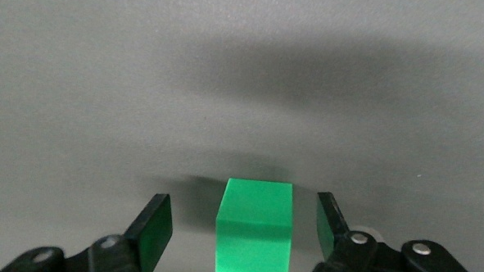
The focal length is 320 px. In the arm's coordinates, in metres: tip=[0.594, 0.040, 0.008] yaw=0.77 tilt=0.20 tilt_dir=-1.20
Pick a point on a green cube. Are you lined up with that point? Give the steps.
Green cube: pixel (255, 212)
Spot straight below the gripper: (244, 219)
Offset right in the image ≈ 0.007 m
Offset up in the image ≈ 0.013 m
Image right, in the arm's axes = (cos(yaw), sin(yaw)) = (cos(0.77), sin(0.77)) = (0.718, 0.696)
Image up, in the arm's axes = (-sin(yaw), cos(yaw)) = (-0.696, 0.718)
Move = offset right · image right + offset up · image up = 0.007 · (0.718, 0.696) + 0.013 · (-0.696, 0.718) = (-0.004, 0.014) m
New position = tip + move = (0.594, 0.040) + (-0.004, 0.014) = (0.590, 0.054) m
Distance to move = √((-0.004)² + 0.014²) = 0.015 m
Lined up (within 0.02 m)? 0.015 < 0.02, so yes
